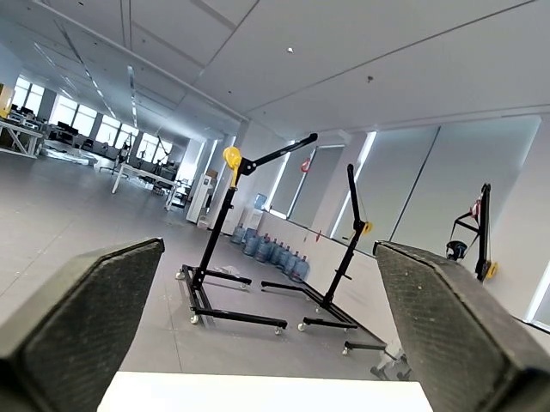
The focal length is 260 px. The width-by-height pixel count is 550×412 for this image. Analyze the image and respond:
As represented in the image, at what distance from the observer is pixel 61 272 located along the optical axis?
0.216 feet

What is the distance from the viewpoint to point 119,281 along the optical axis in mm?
72

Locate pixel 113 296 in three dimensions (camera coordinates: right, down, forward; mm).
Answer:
(-43, 19, 70)

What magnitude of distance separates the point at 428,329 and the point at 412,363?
1.6 cm

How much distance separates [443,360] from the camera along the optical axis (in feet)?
0.212

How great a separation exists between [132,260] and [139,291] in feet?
0.041

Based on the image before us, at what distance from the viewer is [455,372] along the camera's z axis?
0.061 meters

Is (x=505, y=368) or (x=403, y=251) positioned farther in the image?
(x=403, y=251)

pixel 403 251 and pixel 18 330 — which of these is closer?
pixel 18 330

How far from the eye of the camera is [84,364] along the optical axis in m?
0.062

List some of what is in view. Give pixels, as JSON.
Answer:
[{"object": "high ceiling", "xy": [344, 51]}]

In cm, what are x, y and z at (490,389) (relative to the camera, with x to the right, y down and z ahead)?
(4.4, 3.4, 5.3)

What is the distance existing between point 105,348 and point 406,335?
85 mm

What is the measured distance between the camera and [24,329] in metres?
0.050

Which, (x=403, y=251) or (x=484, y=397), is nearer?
(x=484, y=397)

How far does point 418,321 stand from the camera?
0.241 ft

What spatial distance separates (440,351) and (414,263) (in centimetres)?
2.3

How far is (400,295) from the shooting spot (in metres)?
0.082
